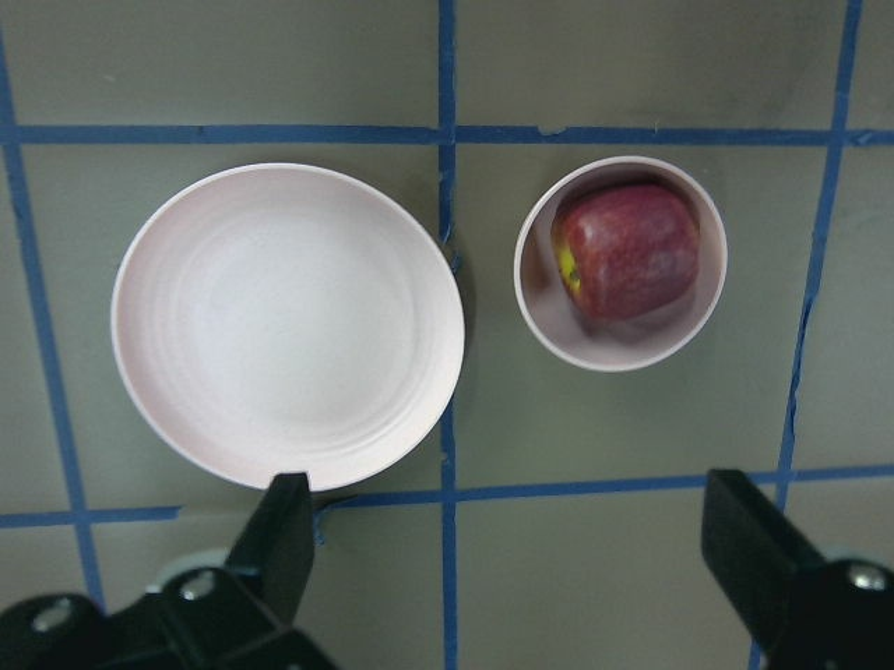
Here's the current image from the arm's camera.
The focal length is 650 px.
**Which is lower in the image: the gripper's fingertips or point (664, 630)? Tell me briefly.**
In the image, point (664, 630) appears lower than the gripper's fingertips.

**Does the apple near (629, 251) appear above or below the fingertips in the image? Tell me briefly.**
The apple near (629, 251) appears above the fingertips in the image.

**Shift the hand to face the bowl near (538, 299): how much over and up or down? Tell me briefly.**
3.0 centimeters right and 1.2 centimeters up to line up with the bowl near (538, 299).

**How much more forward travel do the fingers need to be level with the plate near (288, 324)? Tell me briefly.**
Approx. 23.9 centimeters.

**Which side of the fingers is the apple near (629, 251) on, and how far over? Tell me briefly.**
7.2 centimeters right, more or less.

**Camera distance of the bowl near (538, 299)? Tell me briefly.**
About 37.9 centimeters from the camera.

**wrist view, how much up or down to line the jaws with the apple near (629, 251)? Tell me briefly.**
Go 4.2 centimeters up.

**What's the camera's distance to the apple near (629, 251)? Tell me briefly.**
That's 33.8 centimeters.

